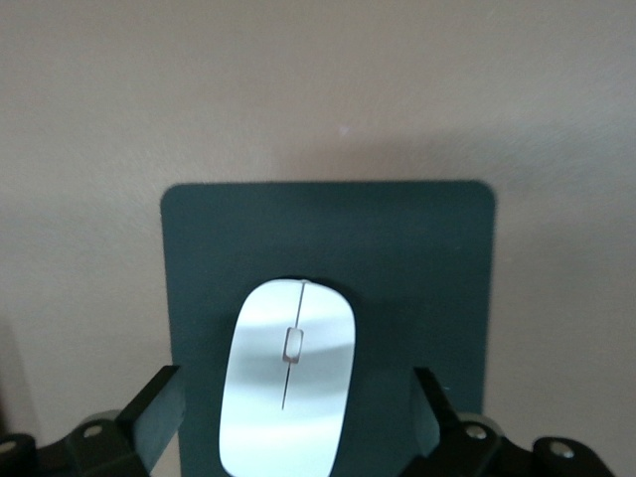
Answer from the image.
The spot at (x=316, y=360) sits 7.0in from the camera.
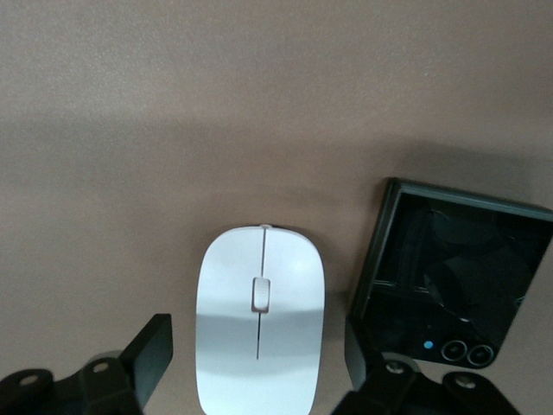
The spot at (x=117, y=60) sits 5.4in from the camera.
